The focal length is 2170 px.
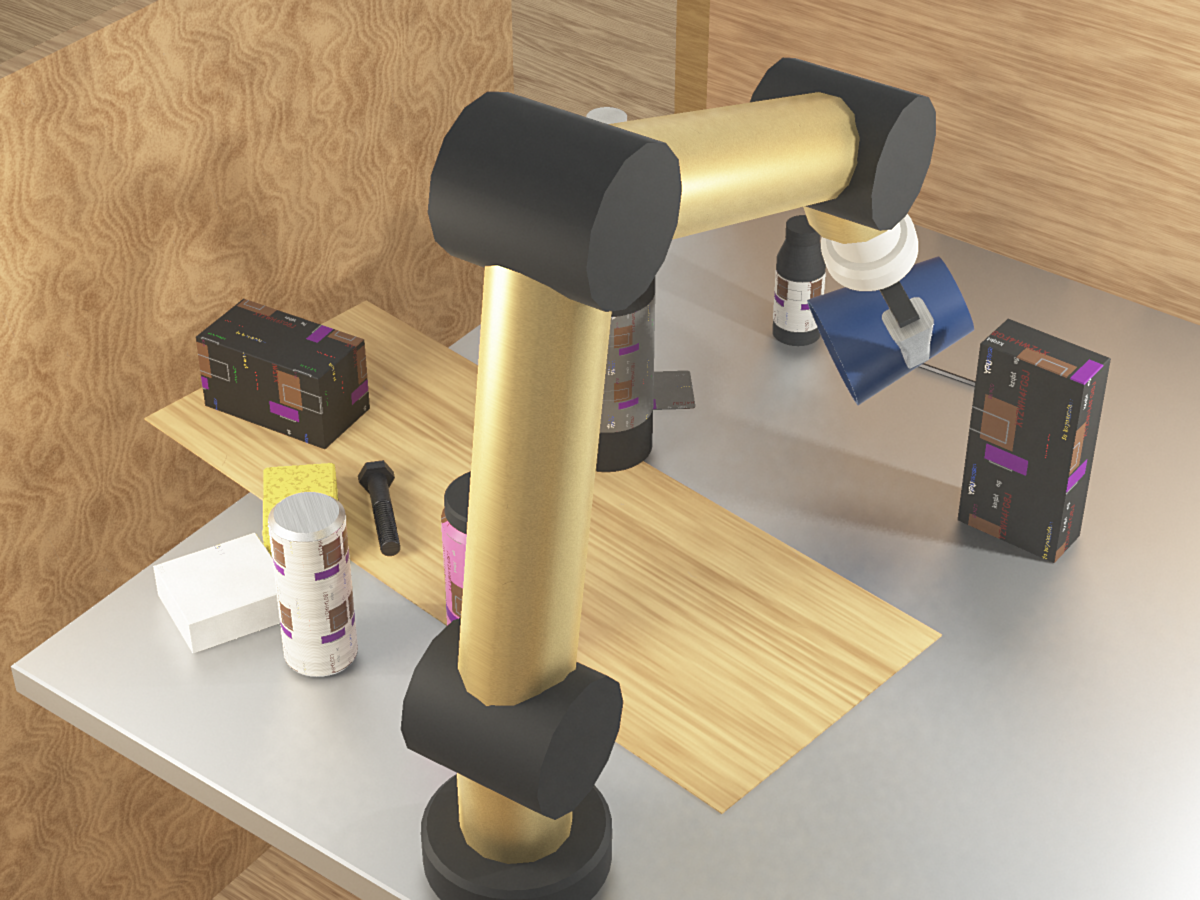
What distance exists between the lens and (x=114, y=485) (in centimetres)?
200.4

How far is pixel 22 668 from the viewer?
61.51 inches

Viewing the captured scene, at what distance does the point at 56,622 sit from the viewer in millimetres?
2007

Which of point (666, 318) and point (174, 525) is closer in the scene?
point (666, 318)

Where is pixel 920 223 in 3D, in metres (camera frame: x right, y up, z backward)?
(0.301, 0.213, -2.039)

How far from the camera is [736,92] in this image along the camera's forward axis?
2093 mm

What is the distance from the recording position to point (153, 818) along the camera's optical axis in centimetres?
224.7

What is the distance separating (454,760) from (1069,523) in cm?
56.8

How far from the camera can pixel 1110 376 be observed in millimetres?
1848

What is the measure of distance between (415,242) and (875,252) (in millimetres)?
809

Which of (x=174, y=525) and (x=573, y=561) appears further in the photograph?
(x=174, y=525)

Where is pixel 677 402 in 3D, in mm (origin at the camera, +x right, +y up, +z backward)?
(65, 40, -1817)

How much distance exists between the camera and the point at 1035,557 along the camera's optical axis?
166.0 centimetres

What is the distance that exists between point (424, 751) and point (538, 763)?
0.300 ft

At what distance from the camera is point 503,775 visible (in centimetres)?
129.6

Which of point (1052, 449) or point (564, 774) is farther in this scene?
point (1052, 449)

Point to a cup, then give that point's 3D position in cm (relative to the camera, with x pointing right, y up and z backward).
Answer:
(870, 334), at (20.4, 8.7, -163.8)

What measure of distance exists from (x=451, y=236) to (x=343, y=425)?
0.635 m

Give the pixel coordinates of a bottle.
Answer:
(798,283)
